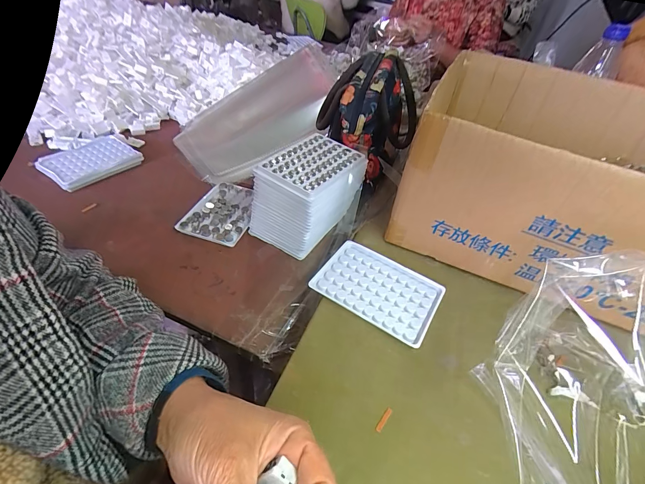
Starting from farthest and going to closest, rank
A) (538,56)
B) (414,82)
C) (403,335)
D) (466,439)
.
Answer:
(414,82)
(538,56)
(403,335)
(466,439)

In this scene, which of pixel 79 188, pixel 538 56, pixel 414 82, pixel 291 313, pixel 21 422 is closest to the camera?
pixel 21 422

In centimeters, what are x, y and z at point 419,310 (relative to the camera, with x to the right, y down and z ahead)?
(10.5, 7.3, 35.5)

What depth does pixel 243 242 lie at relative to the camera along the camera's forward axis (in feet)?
1.54

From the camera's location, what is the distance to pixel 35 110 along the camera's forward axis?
2.043 ft

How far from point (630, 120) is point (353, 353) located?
51.7 cm

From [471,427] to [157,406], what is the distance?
9.76 inches

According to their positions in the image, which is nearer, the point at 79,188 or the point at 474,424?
the point at 474,424

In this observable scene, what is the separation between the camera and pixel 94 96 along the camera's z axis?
2.093ft

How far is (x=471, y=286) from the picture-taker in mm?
391

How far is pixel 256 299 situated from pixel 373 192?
24.6 centimetres

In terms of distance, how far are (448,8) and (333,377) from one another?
1.17 meters

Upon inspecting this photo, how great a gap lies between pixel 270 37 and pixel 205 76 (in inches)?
23.22

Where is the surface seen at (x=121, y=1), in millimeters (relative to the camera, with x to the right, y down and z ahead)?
(-524, -626, 859)

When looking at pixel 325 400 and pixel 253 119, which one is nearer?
pixel 325 400

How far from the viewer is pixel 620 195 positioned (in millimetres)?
277

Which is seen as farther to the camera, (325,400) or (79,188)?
(79,188)

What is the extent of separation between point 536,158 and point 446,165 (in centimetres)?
7.5

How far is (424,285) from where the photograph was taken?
37.7 centimetres

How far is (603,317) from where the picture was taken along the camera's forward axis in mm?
361

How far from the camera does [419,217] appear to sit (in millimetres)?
381

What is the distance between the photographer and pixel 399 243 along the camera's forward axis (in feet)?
1.38

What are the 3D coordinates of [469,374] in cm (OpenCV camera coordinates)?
(13.6, 12.2, 30.6)
